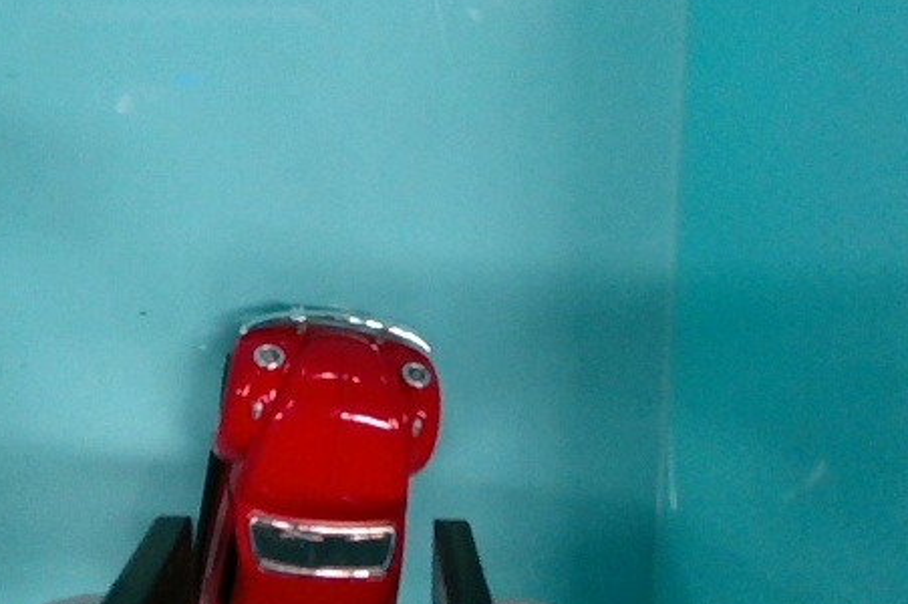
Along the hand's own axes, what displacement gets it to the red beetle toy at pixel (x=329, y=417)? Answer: 0.3cm right, then 3.4cm up, then 0.9cm back
